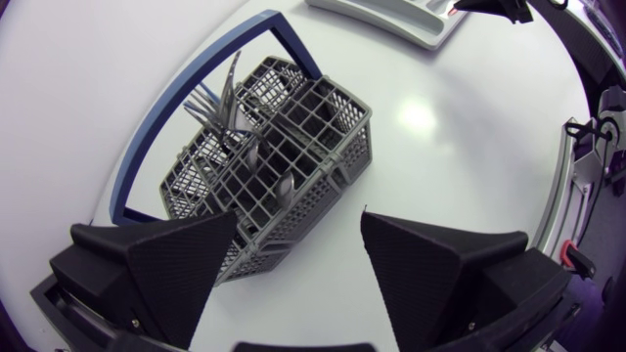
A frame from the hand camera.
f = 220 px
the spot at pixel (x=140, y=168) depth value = 46 cm.
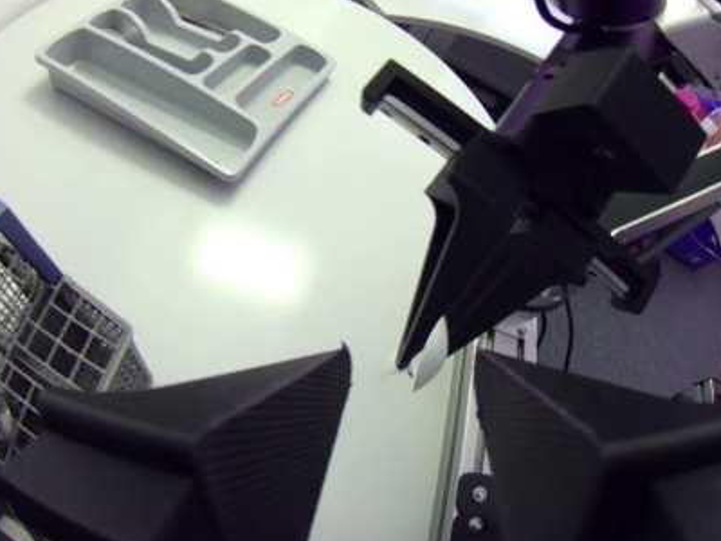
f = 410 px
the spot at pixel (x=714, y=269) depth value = 243 cm.
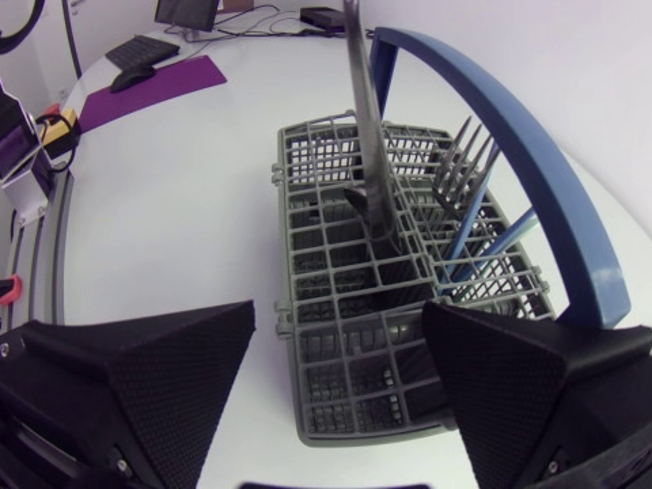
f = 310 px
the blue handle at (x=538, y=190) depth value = 6 cm.
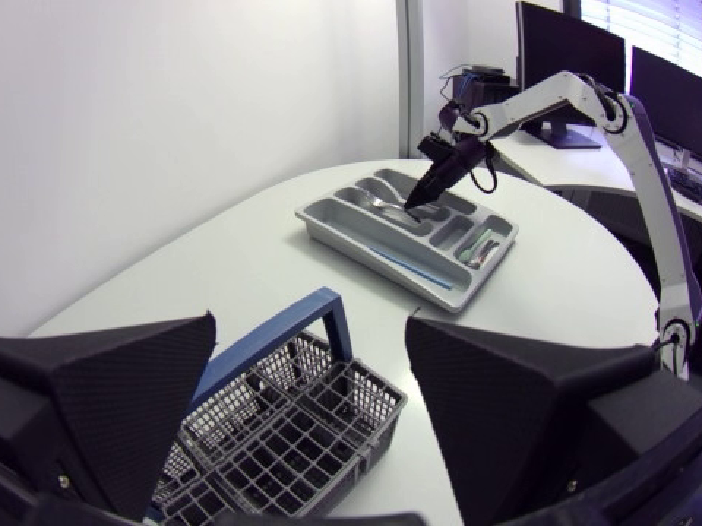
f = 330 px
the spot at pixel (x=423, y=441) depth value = 34 cm.
